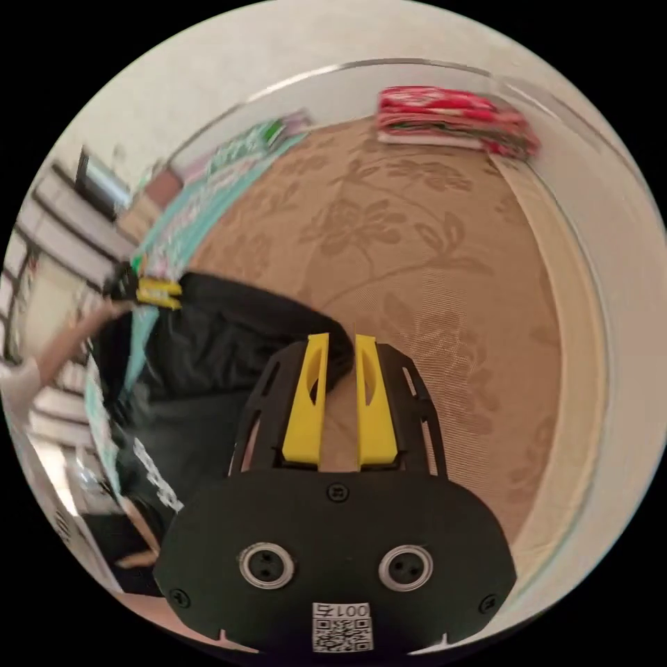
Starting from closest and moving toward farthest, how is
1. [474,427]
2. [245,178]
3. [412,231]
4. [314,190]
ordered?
[474,427] < [412,231] < [314,190] < [245,178]

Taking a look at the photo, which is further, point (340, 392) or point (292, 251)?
point (292, 251)

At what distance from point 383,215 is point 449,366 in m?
0.290

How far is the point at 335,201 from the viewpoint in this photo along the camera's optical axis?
36.3 cm

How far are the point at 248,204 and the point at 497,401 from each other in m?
0.760

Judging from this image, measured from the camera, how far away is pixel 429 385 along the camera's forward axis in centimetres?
21.3

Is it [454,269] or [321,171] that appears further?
[321,171]

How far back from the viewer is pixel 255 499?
4.1 cm

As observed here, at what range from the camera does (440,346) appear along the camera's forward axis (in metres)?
0.227

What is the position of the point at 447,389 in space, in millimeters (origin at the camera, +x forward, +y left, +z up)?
(210, -136, -59)

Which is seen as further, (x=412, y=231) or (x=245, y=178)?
(x=245, y=178)

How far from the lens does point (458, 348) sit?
0.219m

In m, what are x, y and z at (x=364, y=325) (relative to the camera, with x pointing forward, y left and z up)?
(0.264, -0.040, 0.020)

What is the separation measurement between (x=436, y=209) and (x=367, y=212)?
0.135 m

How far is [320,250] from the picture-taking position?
327mm

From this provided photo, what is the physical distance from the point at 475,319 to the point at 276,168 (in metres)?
0.807

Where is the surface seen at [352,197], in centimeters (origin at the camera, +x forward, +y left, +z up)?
(35.3, -3.7, 30.7)

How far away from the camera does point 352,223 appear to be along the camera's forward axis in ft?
1.072

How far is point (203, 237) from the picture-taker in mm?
508

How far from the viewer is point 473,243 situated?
0.249 meters

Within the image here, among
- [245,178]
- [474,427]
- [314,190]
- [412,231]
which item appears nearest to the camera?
[474,427]

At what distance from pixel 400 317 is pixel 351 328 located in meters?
0.069

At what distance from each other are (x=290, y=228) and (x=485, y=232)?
388 mm
